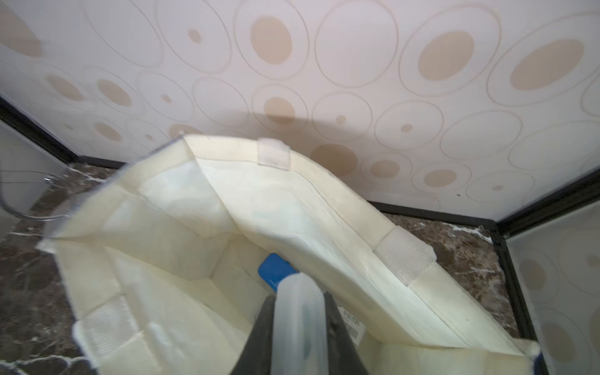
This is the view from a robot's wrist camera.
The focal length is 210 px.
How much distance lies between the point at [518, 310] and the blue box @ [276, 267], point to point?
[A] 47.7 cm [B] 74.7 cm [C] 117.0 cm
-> [A] 47.7 cm
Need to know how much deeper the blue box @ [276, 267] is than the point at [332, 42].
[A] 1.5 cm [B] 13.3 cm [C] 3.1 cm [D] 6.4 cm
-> [B] 13.3 cm
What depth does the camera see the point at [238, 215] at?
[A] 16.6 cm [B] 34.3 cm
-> [B] 34.3 cm
